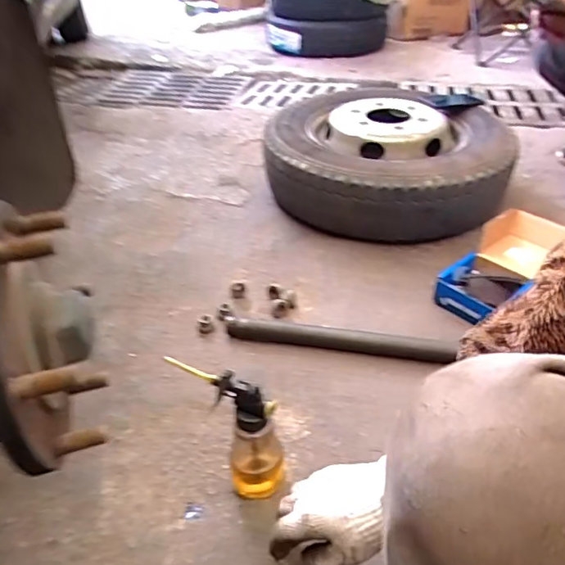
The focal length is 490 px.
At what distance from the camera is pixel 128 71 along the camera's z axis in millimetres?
2095

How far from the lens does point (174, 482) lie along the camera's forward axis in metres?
0.64

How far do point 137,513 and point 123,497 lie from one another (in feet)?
0.10

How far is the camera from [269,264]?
1044 mm

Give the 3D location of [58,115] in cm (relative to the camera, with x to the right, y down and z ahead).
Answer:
(-27.1, -20.2, 58.9)

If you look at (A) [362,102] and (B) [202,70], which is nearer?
(A) [362,102]

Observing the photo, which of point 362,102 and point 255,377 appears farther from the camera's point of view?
point 362,102

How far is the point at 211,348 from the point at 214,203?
50.4cm

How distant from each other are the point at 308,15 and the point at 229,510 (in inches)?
85.44

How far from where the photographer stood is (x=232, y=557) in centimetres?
55.2

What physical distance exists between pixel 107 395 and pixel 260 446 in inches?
11.52

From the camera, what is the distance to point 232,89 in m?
2.00

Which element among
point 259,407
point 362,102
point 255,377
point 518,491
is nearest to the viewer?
point 518,491

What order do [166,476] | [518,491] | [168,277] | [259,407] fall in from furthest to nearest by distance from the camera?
1. [168,277]
2. [166,476]
3. [259,407]
4. [518,491]

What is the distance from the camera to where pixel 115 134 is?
1569 mm

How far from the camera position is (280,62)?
2.22 m

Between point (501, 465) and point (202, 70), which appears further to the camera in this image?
point (202, 70)

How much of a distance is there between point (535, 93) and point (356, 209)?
51.27 inches

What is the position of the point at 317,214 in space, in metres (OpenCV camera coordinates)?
(0.077, -0.150, 1.083)

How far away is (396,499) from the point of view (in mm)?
223

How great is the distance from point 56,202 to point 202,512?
0.45 metres

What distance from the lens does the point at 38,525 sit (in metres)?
0.58

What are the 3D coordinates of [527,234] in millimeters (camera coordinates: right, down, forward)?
(502, -98, 997)
